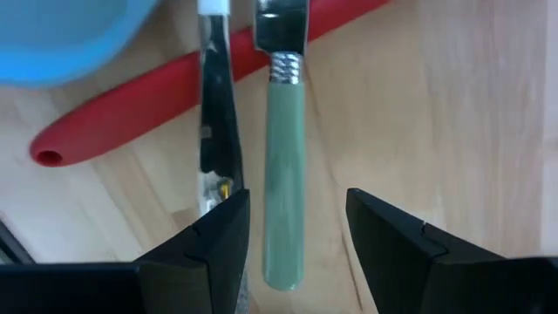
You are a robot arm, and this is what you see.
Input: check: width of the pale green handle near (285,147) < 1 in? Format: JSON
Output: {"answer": true}
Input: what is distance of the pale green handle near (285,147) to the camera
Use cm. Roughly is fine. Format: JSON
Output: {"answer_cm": 10}
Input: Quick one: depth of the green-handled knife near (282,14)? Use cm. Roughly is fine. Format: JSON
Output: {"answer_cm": 9}
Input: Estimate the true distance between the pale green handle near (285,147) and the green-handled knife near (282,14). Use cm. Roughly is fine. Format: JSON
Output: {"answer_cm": 4}
